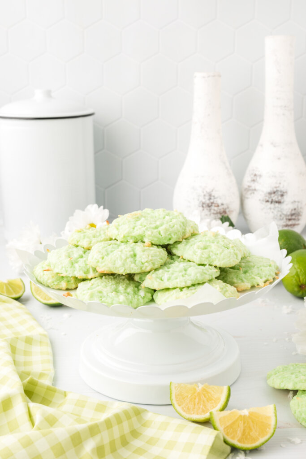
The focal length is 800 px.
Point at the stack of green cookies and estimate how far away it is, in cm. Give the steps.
Pixel: (151, 262)
Opposite edges: (35, 267), (272, 260)
Size in the image = sqrt((272 - 35)**2 + (267 - 260)**2) = 237 px
Physical size ~ 23.0 cm
Depth = focal length * physical size / size in the image = 800 * 23.0 / 237 = 77.6 cm
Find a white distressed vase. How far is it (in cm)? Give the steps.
Pixel: (206, 158)
Opposite edges: (206, 73), (206, 218)
Size in the image = 218 - 73 = 145 px
Physical size ~ 22.1 cm
Depth = focal length * physical size / size in the image = 800 * 22.1 / 145 = 121.9 cm
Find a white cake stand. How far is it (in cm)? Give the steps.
Pixel: (161, 334)
Opposite edges: (81, 361), (288, 270)
Size in the image = sqrt((288 - 81)**2 + (361 - 270)**2) = 226 px
Physical size ~ 22.9 cm
Depth = focal length * physical size / size in the image = 800 * 22.9 / 226 = 81.1 cm
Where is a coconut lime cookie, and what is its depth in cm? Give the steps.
Pixel: (152, 227)
Opposite edges: (109, 228), (196, 225)
Size in the image = sqrt((196 - 109)**2 + (228 - 225)**2) = 87 px
Physical size ~ 8.6 cm
Depth = focal length * physical size / size in the image = 800 * 8.6 / 87 = 79.1 cm
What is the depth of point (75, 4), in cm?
131.1
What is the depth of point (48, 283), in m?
0.806
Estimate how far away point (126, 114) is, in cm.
137.1
